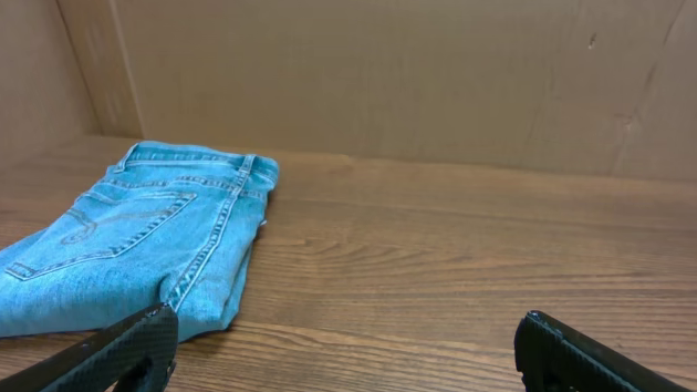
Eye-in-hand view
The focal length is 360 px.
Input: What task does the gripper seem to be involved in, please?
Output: Handling or folding clothing
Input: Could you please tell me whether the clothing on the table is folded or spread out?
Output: It is folded.
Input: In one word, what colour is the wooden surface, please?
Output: Brown
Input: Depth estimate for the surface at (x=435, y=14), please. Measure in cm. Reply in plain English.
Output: About 51.1cm.
